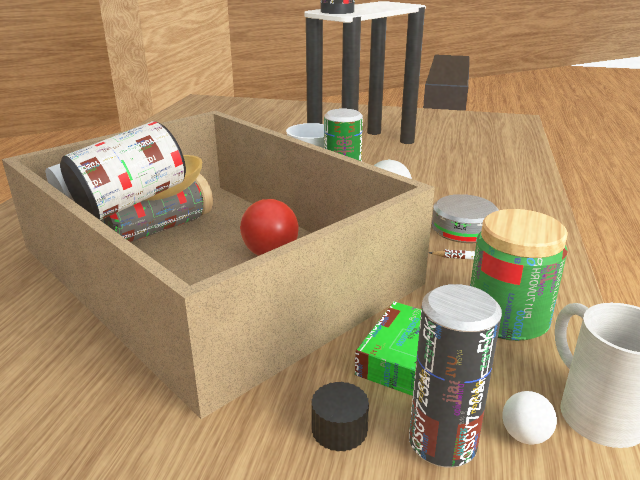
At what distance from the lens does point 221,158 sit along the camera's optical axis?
86.8cm

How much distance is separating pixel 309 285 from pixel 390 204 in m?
0.119

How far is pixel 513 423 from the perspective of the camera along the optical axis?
44.1 centimetres

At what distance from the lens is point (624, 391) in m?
0.426

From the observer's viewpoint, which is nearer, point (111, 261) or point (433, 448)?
point (433, 448)

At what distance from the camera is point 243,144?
813 mm

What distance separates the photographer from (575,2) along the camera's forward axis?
438.6 cm

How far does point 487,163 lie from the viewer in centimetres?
99.8

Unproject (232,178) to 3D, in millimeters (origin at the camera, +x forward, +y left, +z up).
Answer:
(864, 131, 92)

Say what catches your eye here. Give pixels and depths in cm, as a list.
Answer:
- ball (529,417): 43.4 cm
- cap (340,416): 44.0 cm

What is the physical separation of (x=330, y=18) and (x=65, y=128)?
105.88 inches

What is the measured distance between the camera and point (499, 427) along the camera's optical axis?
0.469m

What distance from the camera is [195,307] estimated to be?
431 mm

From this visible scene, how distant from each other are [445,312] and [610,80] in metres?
4.464

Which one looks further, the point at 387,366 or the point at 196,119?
the point at 196,119

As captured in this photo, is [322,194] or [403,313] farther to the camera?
[322,194]

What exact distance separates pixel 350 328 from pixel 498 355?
14.5 centimetres

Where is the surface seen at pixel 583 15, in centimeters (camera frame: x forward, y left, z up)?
(447.7, -204.1, 173.9)
